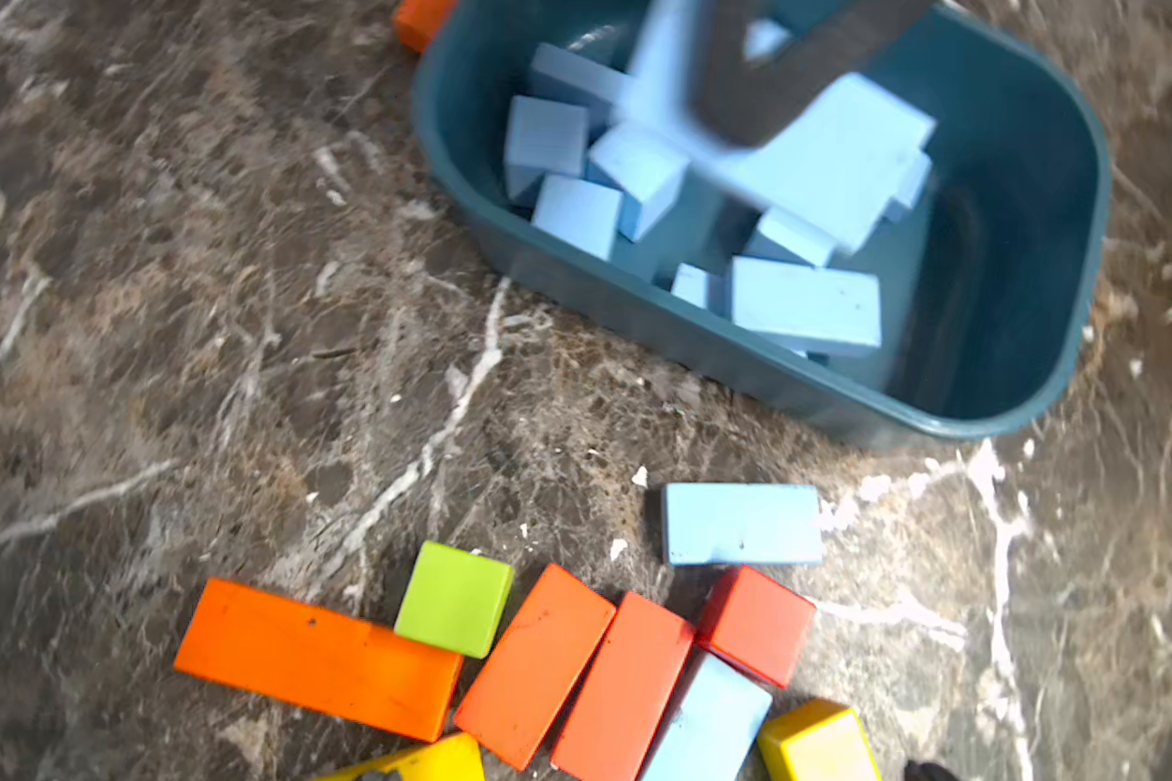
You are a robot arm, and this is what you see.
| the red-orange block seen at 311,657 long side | 8.8 cm |
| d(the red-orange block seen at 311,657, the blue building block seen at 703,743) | 13.5 cm |
